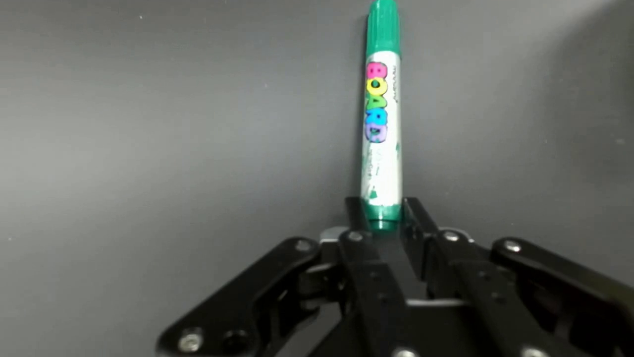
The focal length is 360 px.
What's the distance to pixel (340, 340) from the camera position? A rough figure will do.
Maybe 8 centimetres.
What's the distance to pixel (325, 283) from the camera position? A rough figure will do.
Maybe 12 centimetres.
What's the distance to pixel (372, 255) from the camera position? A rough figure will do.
Maybe 12 centimetres.
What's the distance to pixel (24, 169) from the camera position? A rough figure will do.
Maybe 19 centimetres.
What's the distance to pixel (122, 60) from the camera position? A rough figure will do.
Maybe 20 centimetres.
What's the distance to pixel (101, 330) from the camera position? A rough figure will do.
Maybe 19 centimetres.
